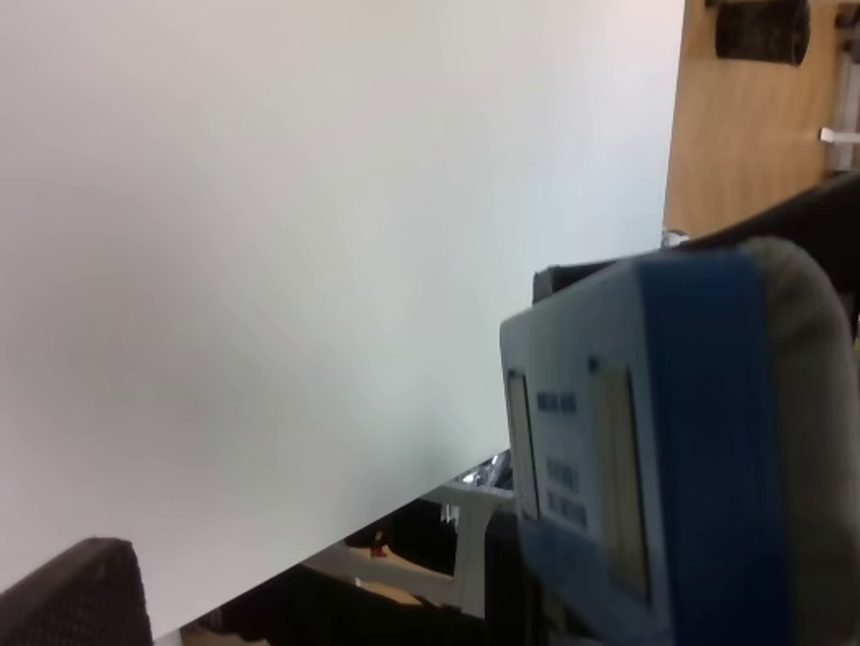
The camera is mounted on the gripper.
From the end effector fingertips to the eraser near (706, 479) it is 1 in.
